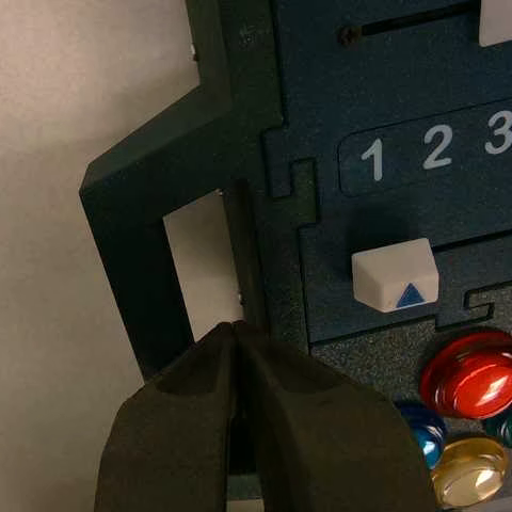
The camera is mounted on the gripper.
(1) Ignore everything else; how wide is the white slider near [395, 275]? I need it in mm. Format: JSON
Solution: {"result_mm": 20}
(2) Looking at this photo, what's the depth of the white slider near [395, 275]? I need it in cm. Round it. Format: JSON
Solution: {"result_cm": 11}
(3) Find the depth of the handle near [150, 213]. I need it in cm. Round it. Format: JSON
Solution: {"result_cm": 11}
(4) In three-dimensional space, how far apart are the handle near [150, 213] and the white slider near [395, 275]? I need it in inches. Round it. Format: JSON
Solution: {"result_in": 2}
